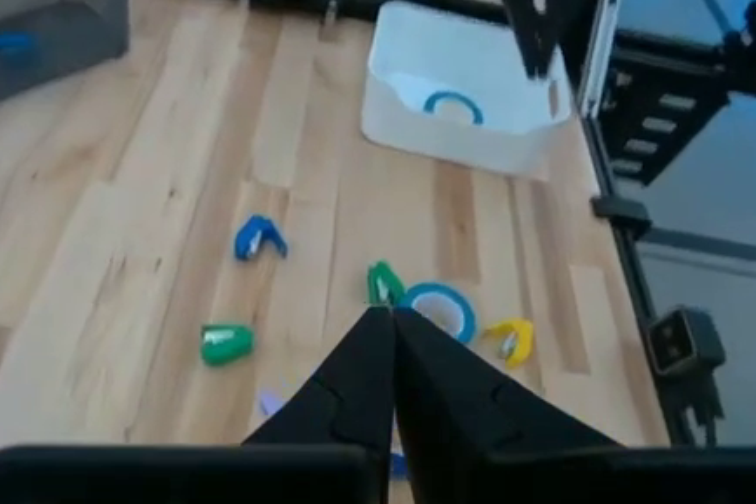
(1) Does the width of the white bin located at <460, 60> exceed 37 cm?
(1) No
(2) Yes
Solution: 1
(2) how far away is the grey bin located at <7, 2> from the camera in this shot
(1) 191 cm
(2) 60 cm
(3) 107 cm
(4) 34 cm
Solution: 2
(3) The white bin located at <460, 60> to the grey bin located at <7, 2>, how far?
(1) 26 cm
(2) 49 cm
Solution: 2
